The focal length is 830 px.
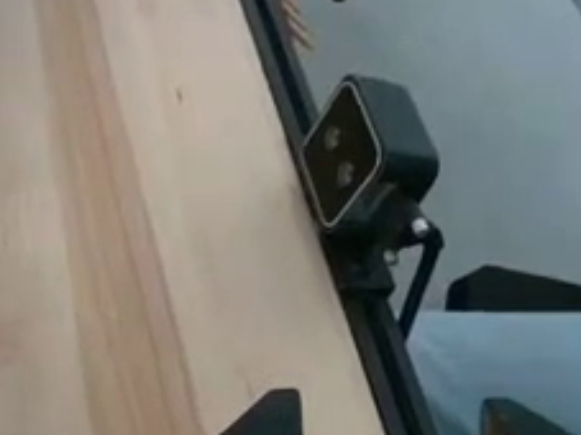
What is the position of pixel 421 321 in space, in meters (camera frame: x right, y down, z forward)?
(0.088, 0.070, 0.551)

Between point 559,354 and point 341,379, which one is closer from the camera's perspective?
point 341,379

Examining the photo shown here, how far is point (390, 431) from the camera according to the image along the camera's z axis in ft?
0.912

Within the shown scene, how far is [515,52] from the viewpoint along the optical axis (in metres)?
2.029

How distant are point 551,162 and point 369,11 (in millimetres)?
529

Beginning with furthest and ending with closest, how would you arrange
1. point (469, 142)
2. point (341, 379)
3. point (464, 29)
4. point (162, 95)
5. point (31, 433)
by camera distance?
1. point (464, 29)
2. point (469, 142)
3. point (162, 95)
4. point (341, 379)
5. point (31, 433)

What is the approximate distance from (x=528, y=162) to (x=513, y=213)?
0.584 feet

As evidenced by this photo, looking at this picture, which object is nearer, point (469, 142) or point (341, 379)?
point (341, 379)

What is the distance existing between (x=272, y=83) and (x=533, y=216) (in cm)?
137.8

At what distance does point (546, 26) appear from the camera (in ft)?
7.110

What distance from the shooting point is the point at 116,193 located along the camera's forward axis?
0.999 feet

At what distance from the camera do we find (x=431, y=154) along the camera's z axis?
296mm

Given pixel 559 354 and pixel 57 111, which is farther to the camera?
pixel 559 354

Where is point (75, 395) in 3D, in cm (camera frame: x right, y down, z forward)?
(-6.5, 5.4, 24.9)

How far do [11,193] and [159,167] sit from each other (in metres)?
0.056

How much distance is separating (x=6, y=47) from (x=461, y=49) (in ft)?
5.658

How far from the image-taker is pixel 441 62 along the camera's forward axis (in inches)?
73.93

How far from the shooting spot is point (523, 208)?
165.9 centimetres

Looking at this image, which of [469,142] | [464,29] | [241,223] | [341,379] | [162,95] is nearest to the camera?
[341,379]

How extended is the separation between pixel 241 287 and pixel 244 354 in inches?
1.10

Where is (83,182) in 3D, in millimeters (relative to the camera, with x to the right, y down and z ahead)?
(-74, -12, 302)

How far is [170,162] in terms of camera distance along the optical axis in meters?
0.324

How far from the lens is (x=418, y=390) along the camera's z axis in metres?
0.292
